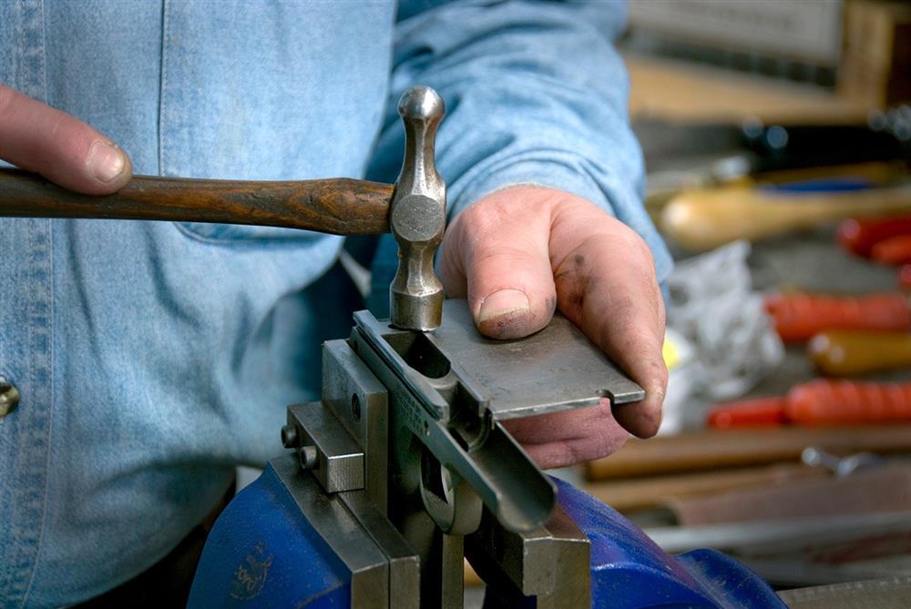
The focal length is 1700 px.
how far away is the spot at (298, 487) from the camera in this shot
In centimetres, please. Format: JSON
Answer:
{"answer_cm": 47.4}
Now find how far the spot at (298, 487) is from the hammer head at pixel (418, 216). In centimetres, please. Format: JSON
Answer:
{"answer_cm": 8.3}
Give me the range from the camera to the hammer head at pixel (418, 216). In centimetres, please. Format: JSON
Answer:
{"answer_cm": 46.8}
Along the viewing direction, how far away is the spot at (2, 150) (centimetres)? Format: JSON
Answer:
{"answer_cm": 45.8}
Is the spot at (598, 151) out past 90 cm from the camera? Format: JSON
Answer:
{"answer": false}
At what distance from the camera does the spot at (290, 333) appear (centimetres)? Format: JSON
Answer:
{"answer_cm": 64.1}
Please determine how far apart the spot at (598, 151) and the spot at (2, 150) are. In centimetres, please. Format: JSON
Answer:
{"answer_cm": 21.3}
